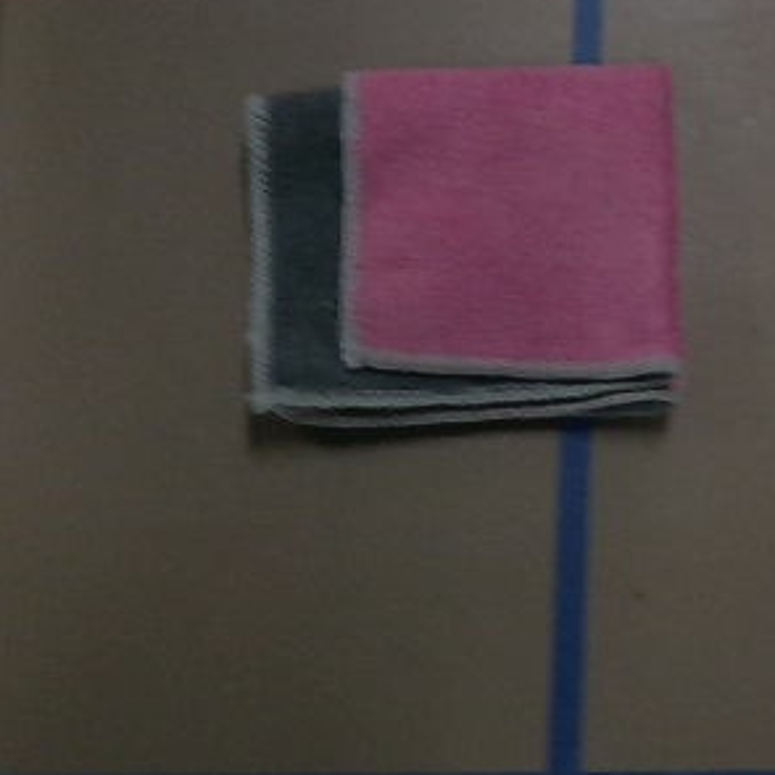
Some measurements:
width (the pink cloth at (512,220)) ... 10.4 centimeters
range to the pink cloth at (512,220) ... 38.5 centimeters
